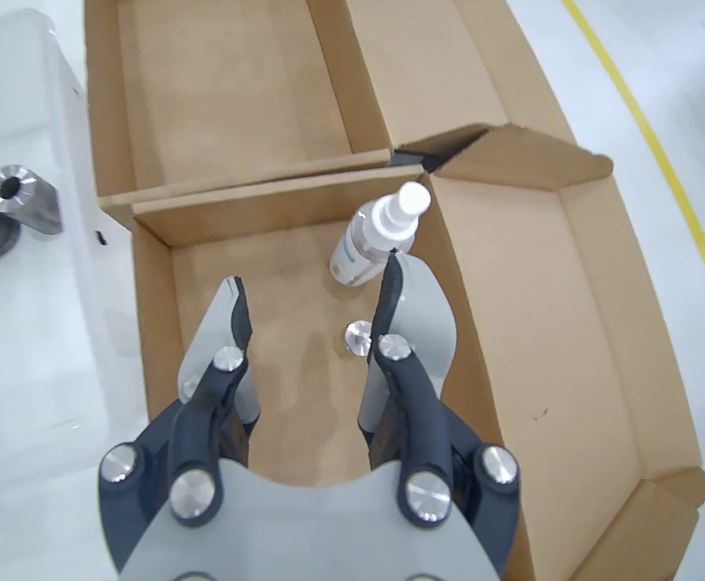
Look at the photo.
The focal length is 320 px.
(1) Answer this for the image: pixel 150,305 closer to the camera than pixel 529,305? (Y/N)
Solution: Y
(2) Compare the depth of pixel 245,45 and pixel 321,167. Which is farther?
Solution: pixel 245,45
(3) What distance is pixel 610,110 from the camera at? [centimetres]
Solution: 128.2 cm
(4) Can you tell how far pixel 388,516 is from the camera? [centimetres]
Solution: 5.7 cm
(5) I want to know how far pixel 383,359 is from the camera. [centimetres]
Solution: 8.8 cm
